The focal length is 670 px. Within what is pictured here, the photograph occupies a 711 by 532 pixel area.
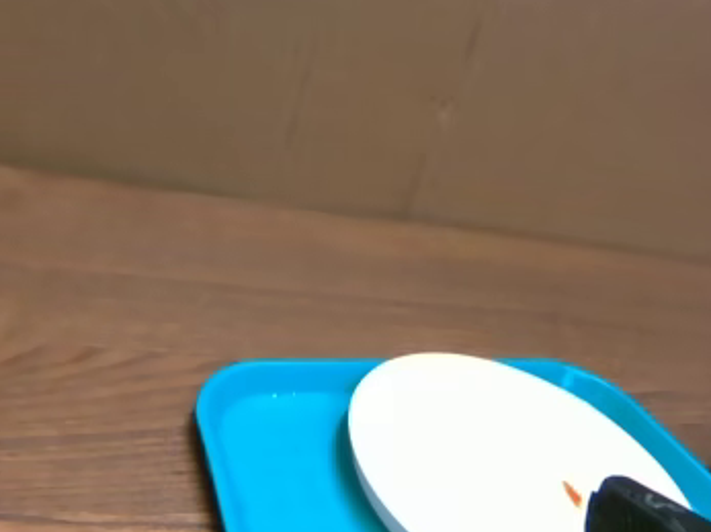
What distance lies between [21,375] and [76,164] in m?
0.287

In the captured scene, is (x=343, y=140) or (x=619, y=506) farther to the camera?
(x=343, y=140)

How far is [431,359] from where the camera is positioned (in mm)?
431

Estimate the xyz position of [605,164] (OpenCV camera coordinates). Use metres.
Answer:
(0.257, -0.106, 0.736)

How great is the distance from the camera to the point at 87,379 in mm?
352

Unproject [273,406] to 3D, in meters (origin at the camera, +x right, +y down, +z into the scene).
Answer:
(-0.048, 0.080, 0.376)

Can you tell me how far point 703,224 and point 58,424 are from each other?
75.0cm

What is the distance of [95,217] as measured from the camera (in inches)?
20.21

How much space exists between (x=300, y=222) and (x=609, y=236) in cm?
37.4

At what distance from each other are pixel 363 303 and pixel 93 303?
0.204m

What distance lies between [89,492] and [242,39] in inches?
15.72

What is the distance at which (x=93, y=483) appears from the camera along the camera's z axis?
29.3 centimetres

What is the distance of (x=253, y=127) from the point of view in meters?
0.601

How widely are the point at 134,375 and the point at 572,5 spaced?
509mm

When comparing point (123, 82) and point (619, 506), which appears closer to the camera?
point (619, 506)

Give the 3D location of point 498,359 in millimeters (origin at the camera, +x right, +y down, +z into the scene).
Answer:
(103, 69, 507)

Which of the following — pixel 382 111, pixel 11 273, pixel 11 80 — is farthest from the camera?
pixel 382 111

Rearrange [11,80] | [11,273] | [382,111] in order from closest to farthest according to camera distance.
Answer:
1. [11,273]
2. [11,80]
3. [382,111]

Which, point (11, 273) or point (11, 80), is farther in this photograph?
point (11, 80)

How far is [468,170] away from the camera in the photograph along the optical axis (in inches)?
27.20

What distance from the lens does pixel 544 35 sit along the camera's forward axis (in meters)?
0.637

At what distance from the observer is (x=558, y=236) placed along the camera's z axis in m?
0.769

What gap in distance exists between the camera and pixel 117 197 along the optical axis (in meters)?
0.555
